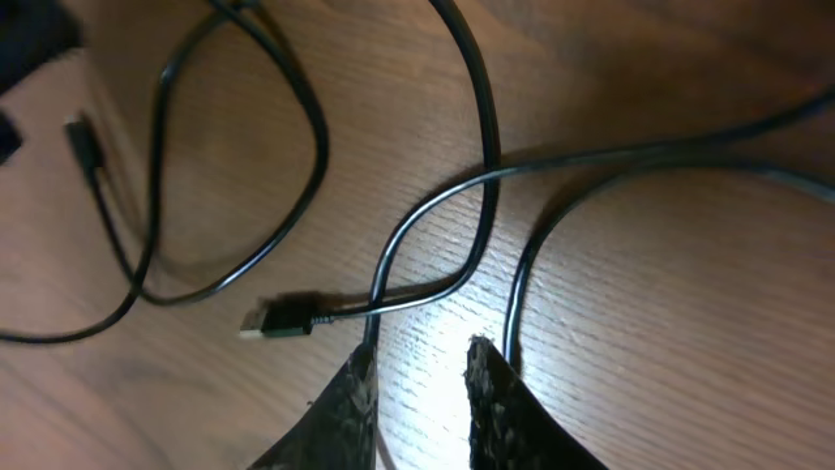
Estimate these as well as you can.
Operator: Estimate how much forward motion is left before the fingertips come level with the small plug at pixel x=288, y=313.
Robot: 3.1 inches forward.
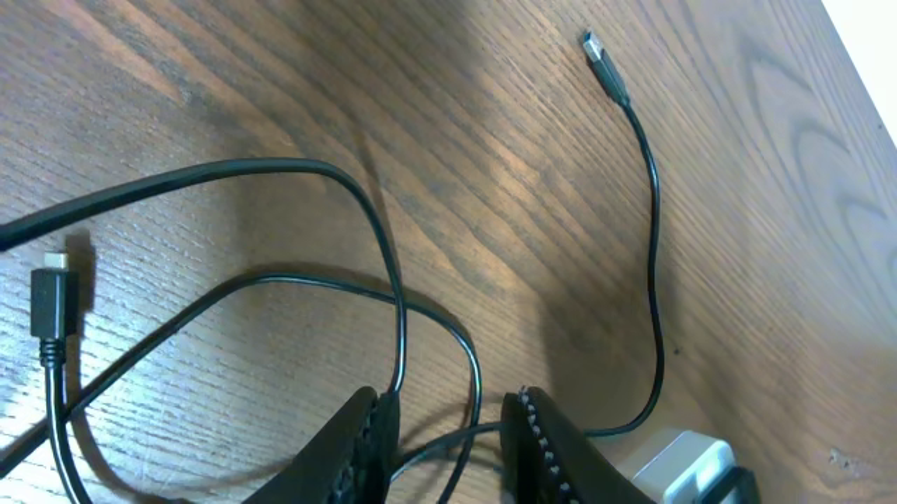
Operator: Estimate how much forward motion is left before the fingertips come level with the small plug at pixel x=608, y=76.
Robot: 8.0 inches forward.
